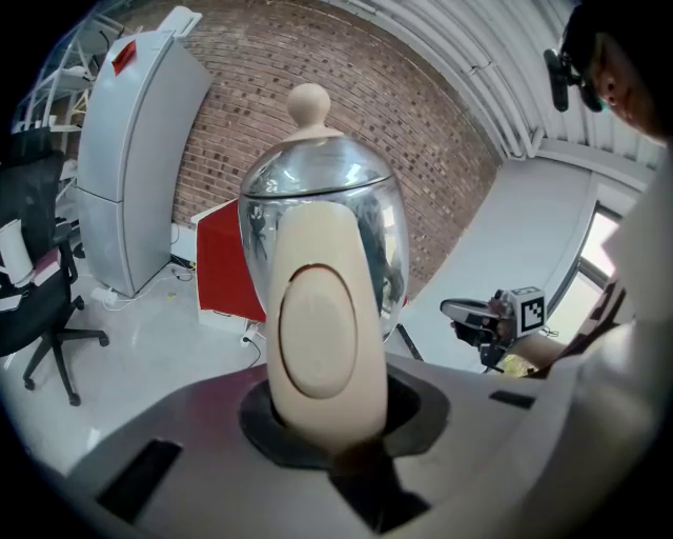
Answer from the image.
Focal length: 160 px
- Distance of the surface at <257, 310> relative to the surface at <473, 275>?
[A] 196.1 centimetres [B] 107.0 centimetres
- [A] 196.1 centimetres
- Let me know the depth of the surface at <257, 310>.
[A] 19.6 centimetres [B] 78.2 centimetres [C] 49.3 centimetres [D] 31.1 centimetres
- [B] 78.2 centimetres
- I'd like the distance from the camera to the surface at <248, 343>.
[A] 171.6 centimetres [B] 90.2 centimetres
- [B] 90.2 centimetres
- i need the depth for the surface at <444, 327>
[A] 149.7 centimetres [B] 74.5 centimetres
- [A] 149.7 centimetres
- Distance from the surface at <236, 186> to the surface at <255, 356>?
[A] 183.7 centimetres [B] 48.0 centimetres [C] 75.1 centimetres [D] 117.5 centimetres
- [D] 117.5 centimetres
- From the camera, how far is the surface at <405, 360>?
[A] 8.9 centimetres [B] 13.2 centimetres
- [A] 8.9 centimetres
